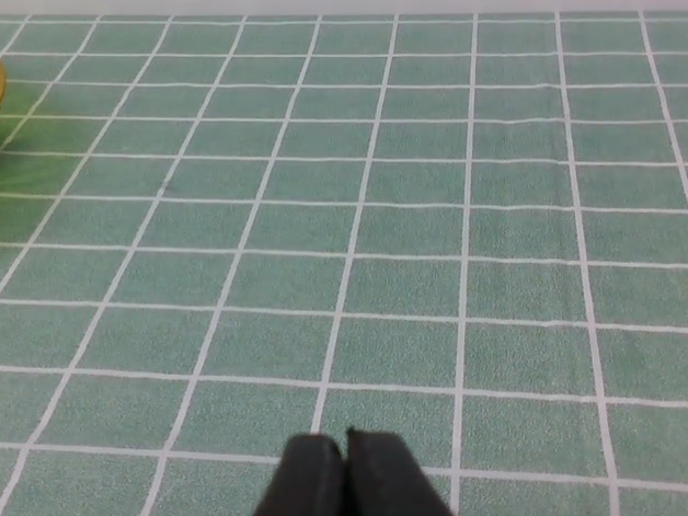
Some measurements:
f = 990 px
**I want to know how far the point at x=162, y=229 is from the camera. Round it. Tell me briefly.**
The point at x=162, y=229 has a depth from the camera of 18in.

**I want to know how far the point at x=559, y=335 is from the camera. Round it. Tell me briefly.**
The point at x=559, y=335 has a depth from the camera of 15in.

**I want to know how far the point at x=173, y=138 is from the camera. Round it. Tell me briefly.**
The point at x=173, y=138 has a depth from the camera of 20in.

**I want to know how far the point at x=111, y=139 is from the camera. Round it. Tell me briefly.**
The point at x=111, y=139 has a depth from the camera of 20in.

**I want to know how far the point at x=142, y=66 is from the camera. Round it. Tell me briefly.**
The point at x=142, y=66 has a depth from the camera of 23in.

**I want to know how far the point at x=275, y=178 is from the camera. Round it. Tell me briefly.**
The point at x=275, y=178 has a depth from the camera of 19in.

